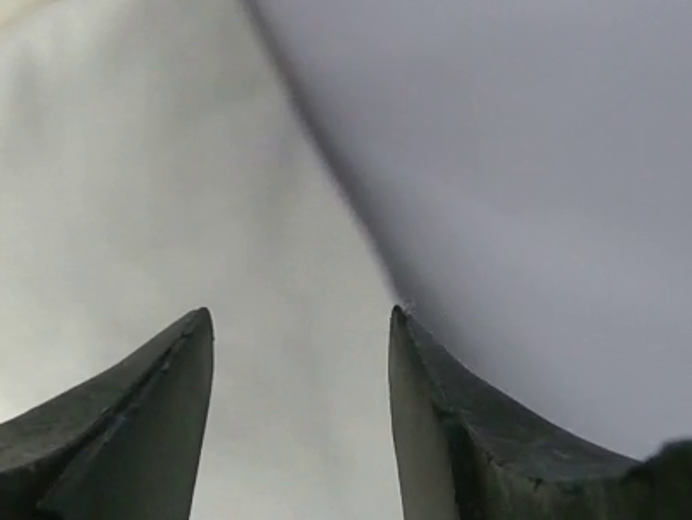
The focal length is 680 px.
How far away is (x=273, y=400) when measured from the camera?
20.0 centimetres

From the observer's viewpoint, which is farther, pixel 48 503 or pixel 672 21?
pixel 672 21

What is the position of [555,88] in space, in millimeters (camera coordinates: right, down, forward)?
(40, -33, 129)

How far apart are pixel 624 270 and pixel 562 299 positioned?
0.03 metres

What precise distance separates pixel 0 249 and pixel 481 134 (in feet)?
0.38

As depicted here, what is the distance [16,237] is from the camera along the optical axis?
6.23 inches

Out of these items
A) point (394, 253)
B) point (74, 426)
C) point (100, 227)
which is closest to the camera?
point (74, 426)

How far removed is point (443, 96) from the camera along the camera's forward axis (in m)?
0.15

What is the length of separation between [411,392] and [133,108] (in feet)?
0.37

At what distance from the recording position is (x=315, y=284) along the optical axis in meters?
0.20

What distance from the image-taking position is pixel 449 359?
0.11 meters

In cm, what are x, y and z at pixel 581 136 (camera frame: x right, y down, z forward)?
(4.6, -2.4, 13.4)

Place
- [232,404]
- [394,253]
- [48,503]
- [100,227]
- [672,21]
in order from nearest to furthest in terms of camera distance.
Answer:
[48,503] < [672,21] < [100,227] < [232,404] < [394,253]

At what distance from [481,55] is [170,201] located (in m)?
0.09

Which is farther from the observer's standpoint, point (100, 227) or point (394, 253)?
point (394, 253)

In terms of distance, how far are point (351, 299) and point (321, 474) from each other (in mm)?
56

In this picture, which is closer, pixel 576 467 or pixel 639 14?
pixel 576 467

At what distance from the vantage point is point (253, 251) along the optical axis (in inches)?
7.67

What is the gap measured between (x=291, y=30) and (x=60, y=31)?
57mm

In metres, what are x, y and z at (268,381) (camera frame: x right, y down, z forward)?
(-0.023, 0.036, 0.199)

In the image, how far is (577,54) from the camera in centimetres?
12.0

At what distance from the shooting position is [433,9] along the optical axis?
0.13m

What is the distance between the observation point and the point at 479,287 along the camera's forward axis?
19.9 centimetres
